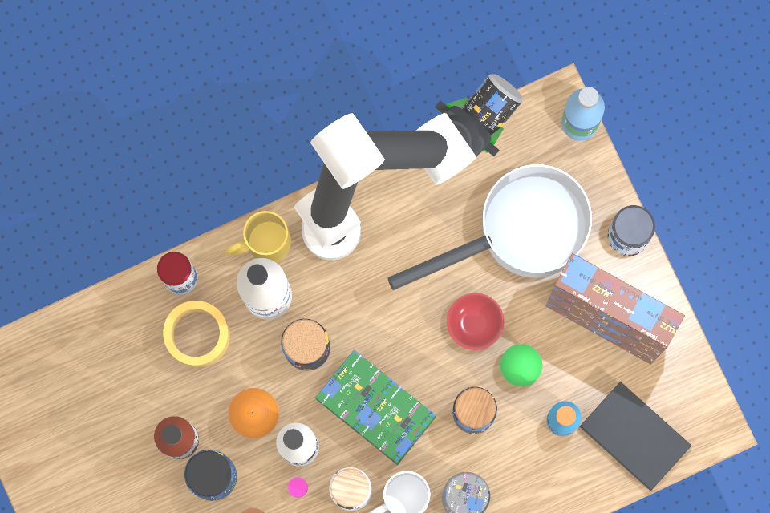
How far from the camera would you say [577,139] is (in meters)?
4.497

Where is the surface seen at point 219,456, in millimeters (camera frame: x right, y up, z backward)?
(-254, -307, -4346)

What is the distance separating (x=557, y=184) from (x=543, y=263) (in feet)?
0.419

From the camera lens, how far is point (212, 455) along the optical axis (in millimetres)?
4347

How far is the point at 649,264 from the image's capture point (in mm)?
4478

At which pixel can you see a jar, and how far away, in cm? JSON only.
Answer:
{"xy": [466, 494], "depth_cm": 428.8}

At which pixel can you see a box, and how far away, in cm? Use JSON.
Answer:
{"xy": [375, 407], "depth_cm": 439.5}

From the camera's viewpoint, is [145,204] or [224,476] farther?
[145,204]

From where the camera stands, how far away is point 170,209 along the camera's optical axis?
16.881 ft

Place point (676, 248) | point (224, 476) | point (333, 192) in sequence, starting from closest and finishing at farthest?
1. point (333, 192)
2. point (224, 476)
3. point (676, 248)

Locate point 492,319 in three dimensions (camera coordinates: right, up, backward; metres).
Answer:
(0.169, -0.099, -4.465)

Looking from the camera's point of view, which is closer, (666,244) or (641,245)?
(641,245)

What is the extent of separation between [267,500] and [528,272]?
546mm

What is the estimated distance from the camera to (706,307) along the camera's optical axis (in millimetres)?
5111

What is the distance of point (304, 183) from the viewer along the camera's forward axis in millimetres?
5148

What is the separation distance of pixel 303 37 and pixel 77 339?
0.946 metres

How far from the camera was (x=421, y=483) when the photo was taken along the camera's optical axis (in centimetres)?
443.7

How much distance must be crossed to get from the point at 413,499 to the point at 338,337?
28.2cm

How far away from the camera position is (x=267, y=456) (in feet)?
14.598
